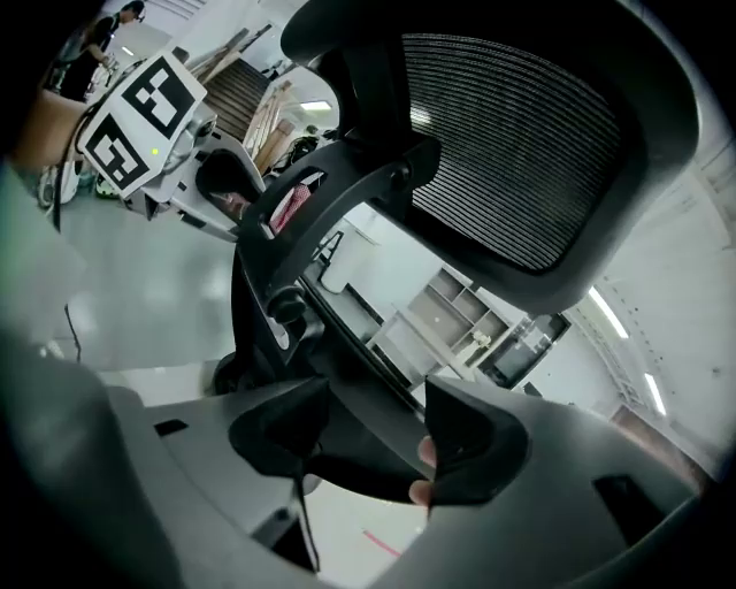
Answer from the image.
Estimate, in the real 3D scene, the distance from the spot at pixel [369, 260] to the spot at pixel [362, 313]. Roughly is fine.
0.6 m.

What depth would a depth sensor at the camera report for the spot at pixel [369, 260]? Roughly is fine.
2.1 m.

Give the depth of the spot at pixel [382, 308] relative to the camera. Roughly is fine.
2.0 m.

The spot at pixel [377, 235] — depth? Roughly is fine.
1.9 m.

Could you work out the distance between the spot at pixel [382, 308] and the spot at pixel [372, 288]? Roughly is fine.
0.3 m.

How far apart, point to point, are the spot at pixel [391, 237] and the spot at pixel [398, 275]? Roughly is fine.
0.5 m.

